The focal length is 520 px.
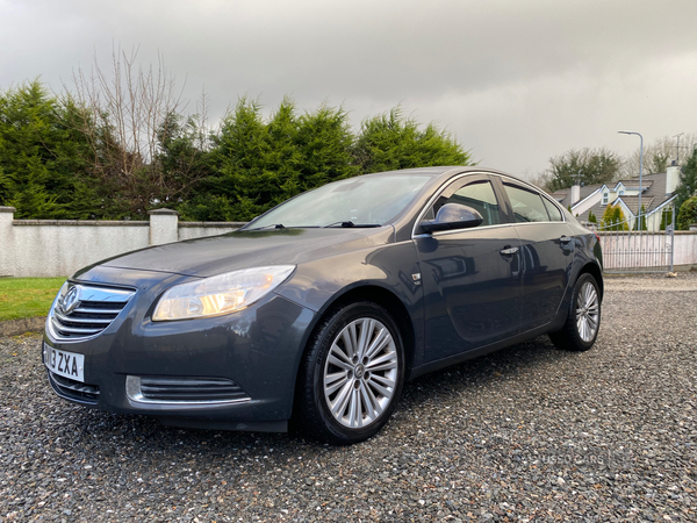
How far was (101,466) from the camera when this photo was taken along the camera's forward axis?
8.19 ft

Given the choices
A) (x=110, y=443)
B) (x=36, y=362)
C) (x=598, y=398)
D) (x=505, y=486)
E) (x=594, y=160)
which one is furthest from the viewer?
(x=594, y=160)

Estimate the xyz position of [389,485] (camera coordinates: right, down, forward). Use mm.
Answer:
(182, 987, 2305)

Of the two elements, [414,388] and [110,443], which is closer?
[110,443]

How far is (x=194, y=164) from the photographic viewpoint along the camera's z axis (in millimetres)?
13648

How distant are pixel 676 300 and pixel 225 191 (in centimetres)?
982

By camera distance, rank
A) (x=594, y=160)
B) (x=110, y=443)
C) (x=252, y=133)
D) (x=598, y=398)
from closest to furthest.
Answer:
1. (x=110, y=443)
2. (x=598, y=398)
3. (x=252, y=133)
4. (x=594, y=160)

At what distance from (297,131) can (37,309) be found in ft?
27.8

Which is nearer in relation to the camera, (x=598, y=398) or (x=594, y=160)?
(x=598, y=398)

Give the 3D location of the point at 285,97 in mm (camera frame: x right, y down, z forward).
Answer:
(-1645, -4271, 13570)

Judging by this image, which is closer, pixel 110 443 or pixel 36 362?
pixel 110 443

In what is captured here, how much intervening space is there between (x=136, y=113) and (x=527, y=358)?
49.5 feet

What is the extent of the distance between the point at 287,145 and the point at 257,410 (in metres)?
11.0

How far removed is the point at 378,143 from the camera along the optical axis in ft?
46.7

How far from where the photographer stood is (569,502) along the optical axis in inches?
84.6

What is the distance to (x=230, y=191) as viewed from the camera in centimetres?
1291

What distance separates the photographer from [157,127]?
1609 centimetres

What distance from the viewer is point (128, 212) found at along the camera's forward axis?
45.1ft

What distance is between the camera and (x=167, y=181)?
1403 centimetres

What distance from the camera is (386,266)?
2832mm

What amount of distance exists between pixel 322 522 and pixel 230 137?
12019mm

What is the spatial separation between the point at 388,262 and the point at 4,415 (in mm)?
2518

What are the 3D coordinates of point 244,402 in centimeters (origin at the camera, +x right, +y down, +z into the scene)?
(-47, 64, 237)
